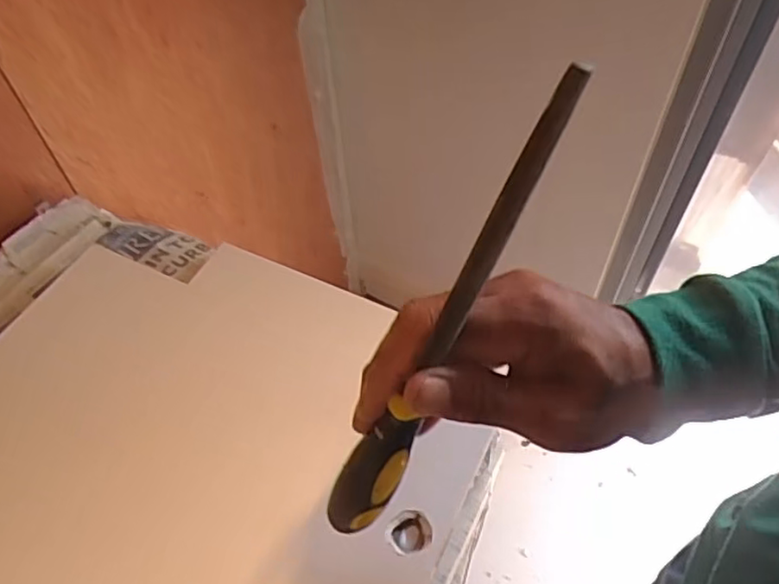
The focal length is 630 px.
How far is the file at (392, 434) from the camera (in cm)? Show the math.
Edge pixels: (577, 64), (342, 532)
Real size ~ 21.6 cm
Size in the image = sqrt((577 - 342)**2 + (532 - 64)**2) = 524 px
Depth = focal length * real size / size in the image = 630 * 21.6 / 524 = 26.0 cm
